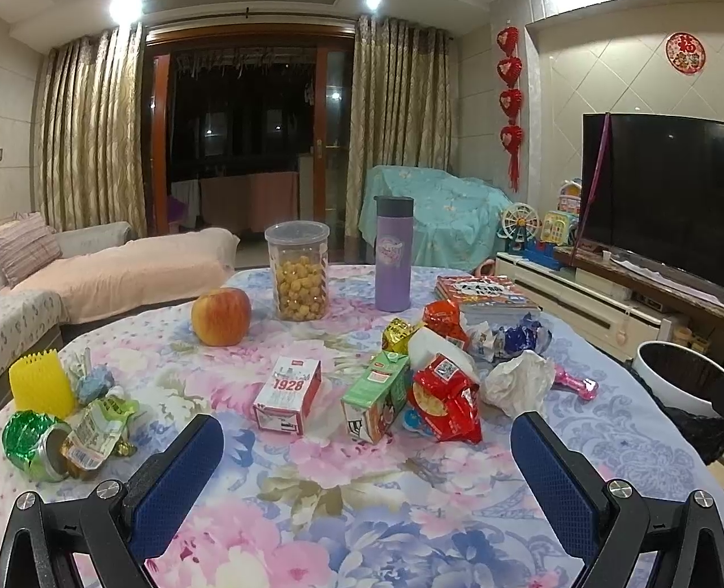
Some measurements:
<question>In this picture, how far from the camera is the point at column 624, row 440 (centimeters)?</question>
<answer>About 25.7cm</answer>
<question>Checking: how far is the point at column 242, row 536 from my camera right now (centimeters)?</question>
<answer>About 19.0cm</answer>
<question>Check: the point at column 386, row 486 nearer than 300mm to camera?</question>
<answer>Yes</answer>
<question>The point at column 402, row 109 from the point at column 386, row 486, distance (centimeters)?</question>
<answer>About 290.4cm</answer>
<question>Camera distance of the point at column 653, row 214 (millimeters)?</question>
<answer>About 1139mm</answer>
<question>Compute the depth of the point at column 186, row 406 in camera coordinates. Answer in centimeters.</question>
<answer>About 32.6cm</answer>
